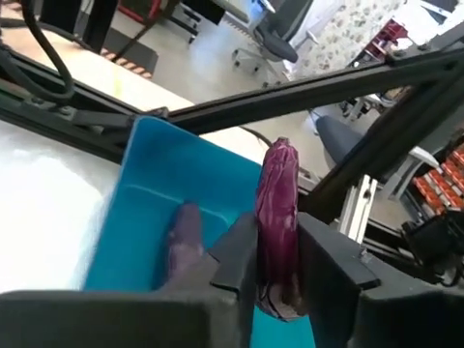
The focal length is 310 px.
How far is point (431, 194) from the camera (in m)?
3.279
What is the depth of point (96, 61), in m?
0.375
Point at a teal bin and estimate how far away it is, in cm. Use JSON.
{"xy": [180, 169], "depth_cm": 26.9}
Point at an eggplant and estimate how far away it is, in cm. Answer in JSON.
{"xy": [278, 298], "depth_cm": 9.3}
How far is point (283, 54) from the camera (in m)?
3.434
